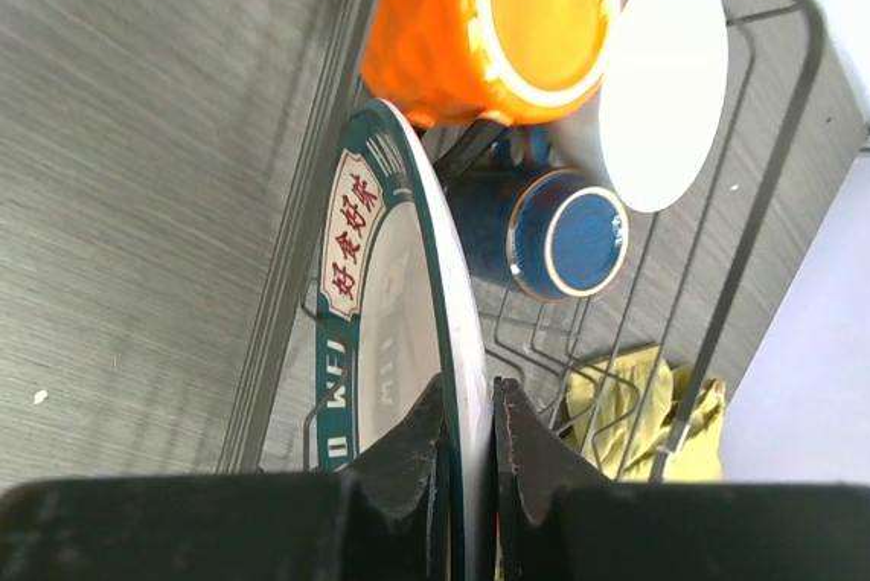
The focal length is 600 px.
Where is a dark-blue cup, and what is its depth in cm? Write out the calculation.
Pixel: (543, 234)
Opposite edges: (537, 170), (537, 298)
Size in the image = 298 - 170 = 128 px
Real size ~ 5.8 cm
Depth = focal length * real size / size in the image = 600 * 5.8 / 128 = 27.2 cm
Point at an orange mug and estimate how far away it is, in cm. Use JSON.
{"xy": [482, 34], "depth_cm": 20.2}
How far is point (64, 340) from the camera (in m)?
0.248
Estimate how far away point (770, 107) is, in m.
0.500
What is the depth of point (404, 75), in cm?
23.9
